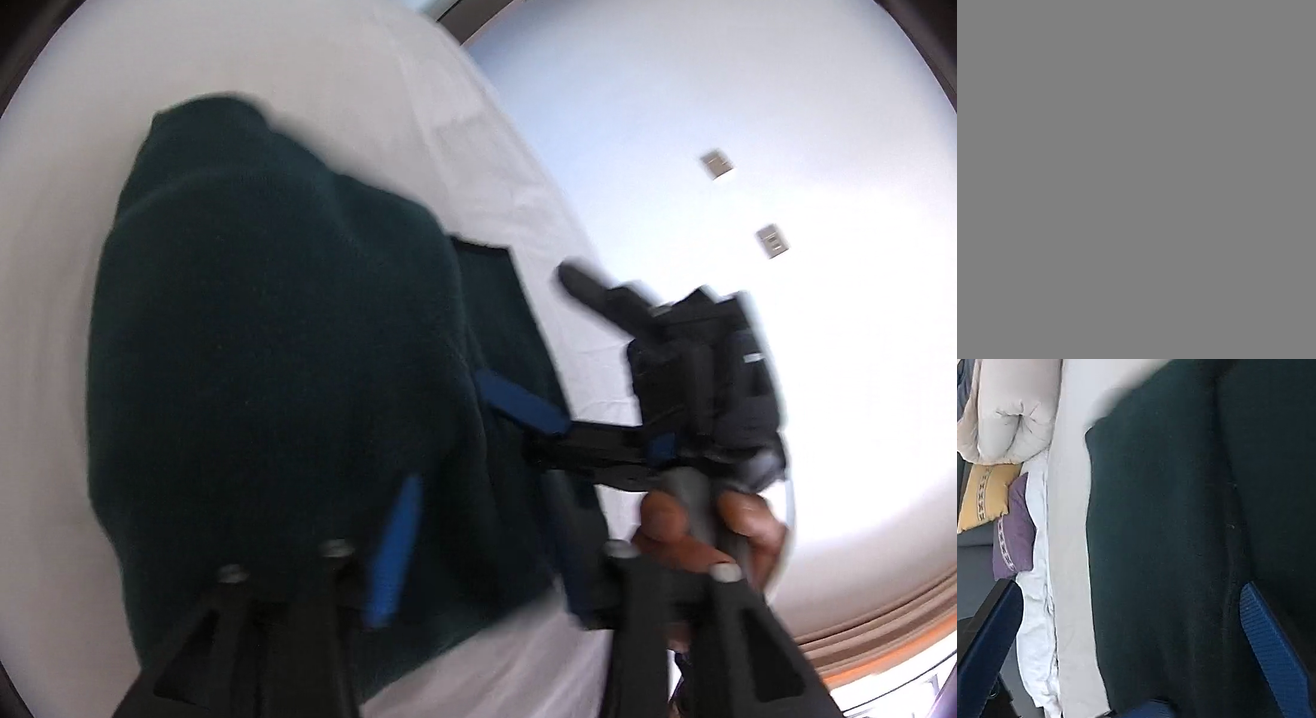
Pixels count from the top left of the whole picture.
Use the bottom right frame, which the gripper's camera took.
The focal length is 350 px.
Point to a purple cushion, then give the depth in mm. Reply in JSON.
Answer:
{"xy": [1015, 540], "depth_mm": 1294}

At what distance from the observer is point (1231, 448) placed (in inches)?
5.19

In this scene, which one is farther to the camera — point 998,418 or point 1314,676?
point 998,418

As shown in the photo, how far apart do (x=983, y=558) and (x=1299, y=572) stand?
65.80 inches

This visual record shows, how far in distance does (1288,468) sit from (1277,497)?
0.44 inches

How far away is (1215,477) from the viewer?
135mm

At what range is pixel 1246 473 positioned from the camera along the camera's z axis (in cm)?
12.7

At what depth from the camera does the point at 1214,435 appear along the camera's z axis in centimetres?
13.5

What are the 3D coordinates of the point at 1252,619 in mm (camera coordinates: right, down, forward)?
(37, 27, 107)

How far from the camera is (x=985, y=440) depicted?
1.108 m

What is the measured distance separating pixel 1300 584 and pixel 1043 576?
114.9cm

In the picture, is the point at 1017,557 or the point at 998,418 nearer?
the point at 998,418

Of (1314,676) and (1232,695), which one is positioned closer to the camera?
(1314,676)

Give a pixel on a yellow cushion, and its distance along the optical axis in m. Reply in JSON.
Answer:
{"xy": [984, 498], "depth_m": 1.402}

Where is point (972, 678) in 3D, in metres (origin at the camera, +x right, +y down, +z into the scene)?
(-0.038, 0.034, 0.072)

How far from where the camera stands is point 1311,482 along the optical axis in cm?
10.4

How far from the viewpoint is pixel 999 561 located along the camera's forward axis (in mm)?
1380

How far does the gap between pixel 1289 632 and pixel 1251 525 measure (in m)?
0.050

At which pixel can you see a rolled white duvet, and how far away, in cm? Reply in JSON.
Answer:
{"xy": [1021, 380], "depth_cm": 95.2}

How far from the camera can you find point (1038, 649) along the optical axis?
112.4 centimetres
